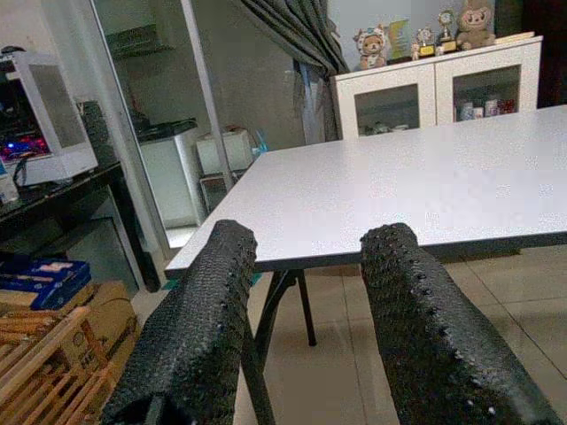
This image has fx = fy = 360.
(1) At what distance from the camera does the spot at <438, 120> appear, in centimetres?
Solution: The spot at <438, 120> is at a depth of 124.0 centimetres.
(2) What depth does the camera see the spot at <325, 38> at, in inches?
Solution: In this image, the depth of the spot at <325, 38> is roughly 55.4 inches.
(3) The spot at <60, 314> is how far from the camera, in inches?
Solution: The distance from the camera to the spot at <60, 314> is 31.2 inches.
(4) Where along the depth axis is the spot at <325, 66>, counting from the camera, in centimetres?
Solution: The z-distance from the camera to the spot at <325, 66> is 145.2 centimetres.
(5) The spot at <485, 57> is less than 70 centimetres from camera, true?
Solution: No
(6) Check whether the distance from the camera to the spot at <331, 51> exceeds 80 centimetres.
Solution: Yes
